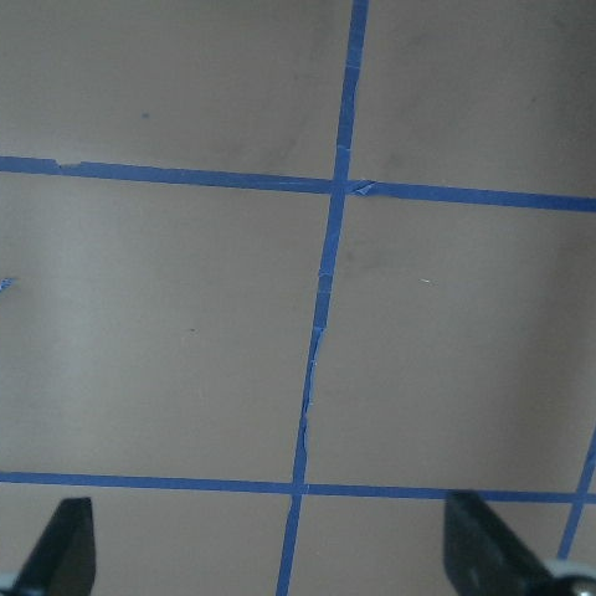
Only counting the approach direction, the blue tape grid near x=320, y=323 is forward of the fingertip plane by 26.4 cm.
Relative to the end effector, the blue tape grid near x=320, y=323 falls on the right.
